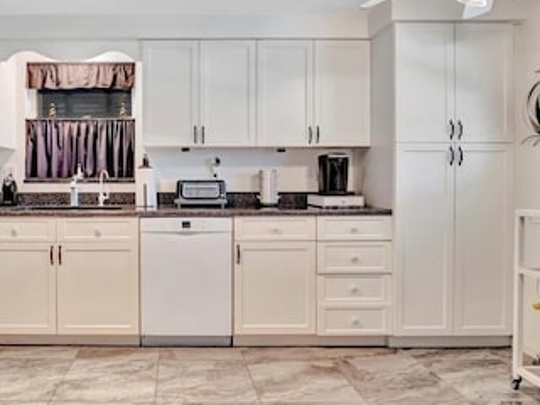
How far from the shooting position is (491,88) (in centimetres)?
350

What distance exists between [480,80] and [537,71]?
304 mm

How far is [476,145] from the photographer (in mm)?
3496

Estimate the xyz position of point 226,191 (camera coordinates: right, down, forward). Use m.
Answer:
(-0.36, -0.09, 3.77)

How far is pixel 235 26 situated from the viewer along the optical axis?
3.43 m

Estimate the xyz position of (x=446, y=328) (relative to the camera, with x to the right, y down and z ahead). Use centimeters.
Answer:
(111, 81, 355)

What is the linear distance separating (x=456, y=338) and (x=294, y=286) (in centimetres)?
113

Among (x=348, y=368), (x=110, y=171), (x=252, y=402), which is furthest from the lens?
(x=110, y=171)

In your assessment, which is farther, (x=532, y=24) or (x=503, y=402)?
(x=532, y=24)

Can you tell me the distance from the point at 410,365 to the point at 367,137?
1545 mm

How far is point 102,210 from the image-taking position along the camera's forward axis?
3286mm

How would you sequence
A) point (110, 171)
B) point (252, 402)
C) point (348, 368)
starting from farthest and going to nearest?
point (110, 171), point (348, 368), point (252, 402)

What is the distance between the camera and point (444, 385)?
296 cm

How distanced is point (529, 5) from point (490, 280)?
179 cm

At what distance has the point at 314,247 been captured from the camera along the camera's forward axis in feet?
11.1

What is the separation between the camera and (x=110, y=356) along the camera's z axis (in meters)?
3.01

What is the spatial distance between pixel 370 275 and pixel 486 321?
0.81 meters

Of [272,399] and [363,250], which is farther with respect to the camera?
[363,250]

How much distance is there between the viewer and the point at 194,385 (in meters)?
2.70

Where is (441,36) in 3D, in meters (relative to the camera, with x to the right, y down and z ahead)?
(1.09, -1.11, 3.42)

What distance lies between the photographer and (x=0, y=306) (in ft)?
9.85

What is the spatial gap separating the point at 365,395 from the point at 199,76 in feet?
7.41
